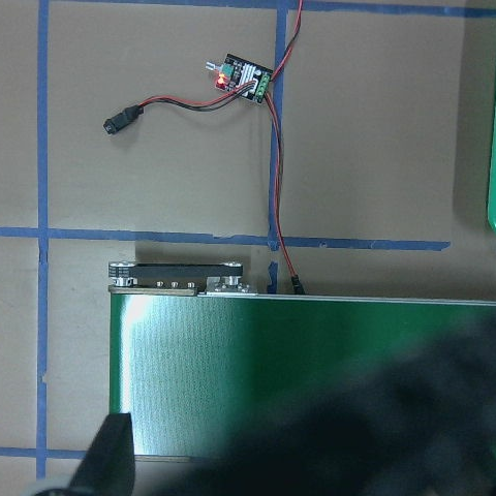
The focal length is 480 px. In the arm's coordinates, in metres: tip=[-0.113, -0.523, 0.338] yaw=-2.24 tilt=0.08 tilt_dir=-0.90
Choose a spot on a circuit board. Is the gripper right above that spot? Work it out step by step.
Circuit board: pixel (238, 71)
Where the gripper would land: (248, 302)
Offset right in the picture: about -0.005 m
Offset up in the picture: about 0.224 m
Picture right, in the arm's axes = (cos(yaw), sin(yaw)) = (cos(-2.24), sin(-2.24)) = (-0.620, -0.784)
Picture up, in the arm's axes = (-sin(yaw), cos(yaw)) = (0.784, -0.620)
Move = offset right * picture right + offset up * picture up = -0.005 * (-0.620, -0.784) + 0.224 * (0.784, -0.620) = (0.179, -0.135) m
Goal = tip + move = (-0.113, -0.523) + (0.179, -0.135) = (0.066, -0.658) m
Distance to move = sqrt(0.179^2 + (-0.135)^2) = 0.224 m
Lined up (within 0.02 m)? 0.224 >= 0.02, so no
